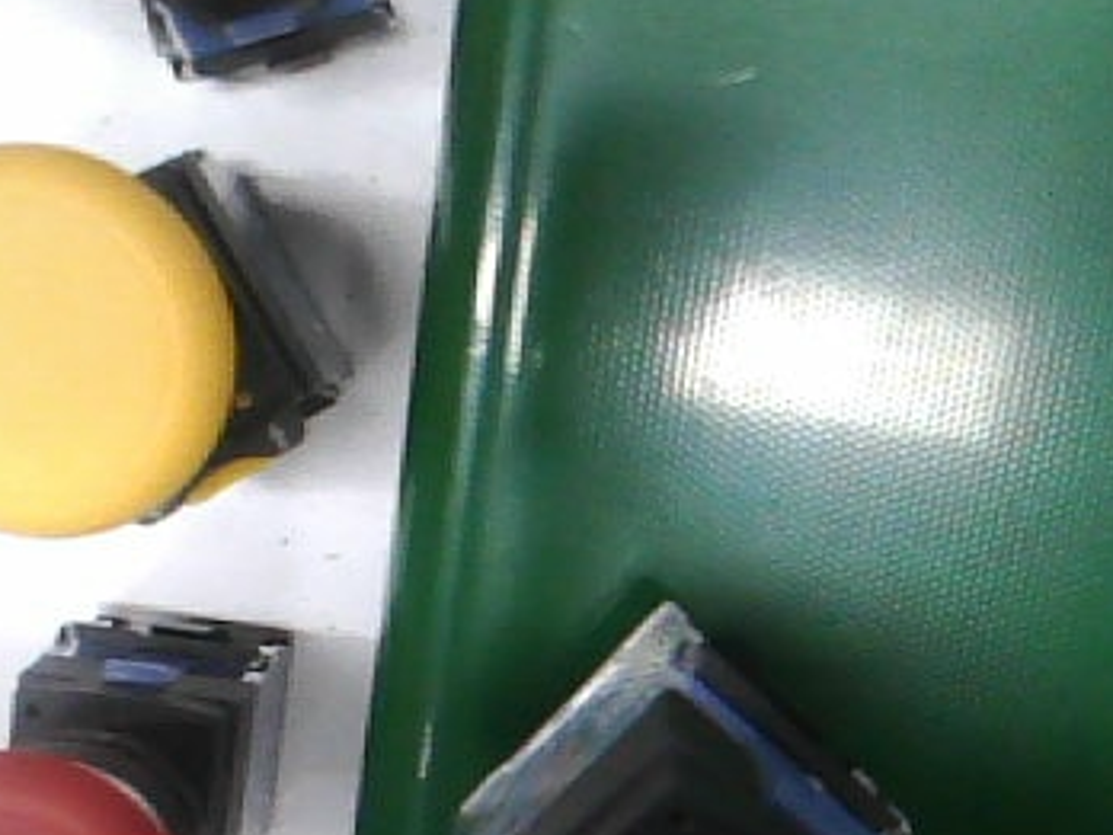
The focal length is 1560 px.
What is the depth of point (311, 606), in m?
0.237
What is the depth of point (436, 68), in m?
0.220
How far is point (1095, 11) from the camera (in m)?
0.155
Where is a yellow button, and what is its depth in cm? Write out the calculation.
Pixel: (36, 311)
Edges: (36, 148), (36, 532)
Size in the image = 532 - 148 = 384 px
True size: about 3.7 cm
Distance = focal length * true size / size in the image = 1560 * 3.7 / 384 = 15.0 cm
